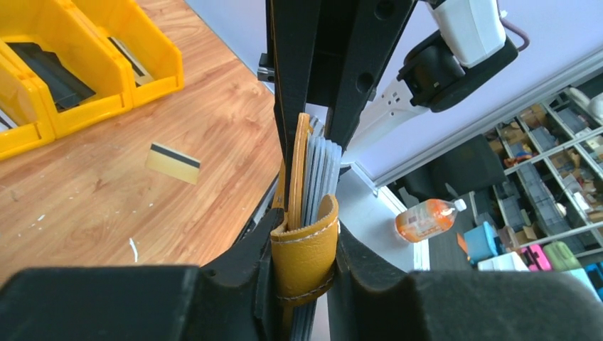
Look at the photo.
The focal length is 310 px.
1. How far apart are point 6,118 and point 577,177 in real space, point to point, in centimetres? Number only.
538.5
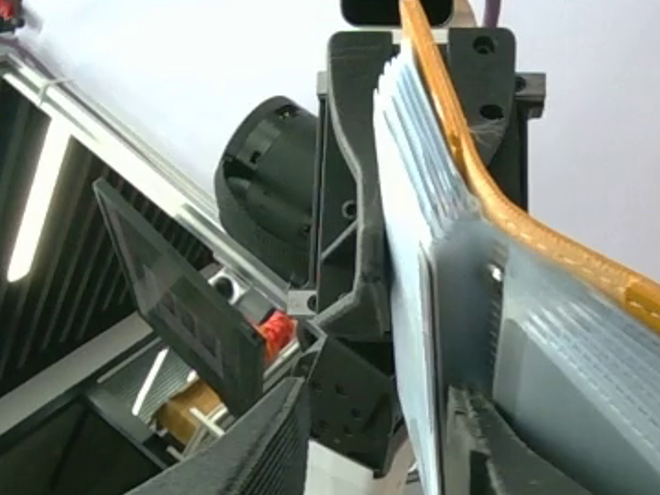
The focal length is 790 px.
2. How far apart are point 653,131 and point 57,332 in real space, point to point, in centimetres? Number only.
423.4
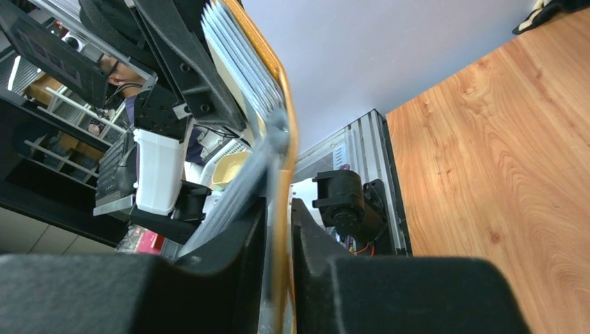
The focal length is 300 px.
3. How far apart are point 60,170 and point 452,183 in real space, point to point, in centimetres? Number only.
474.1
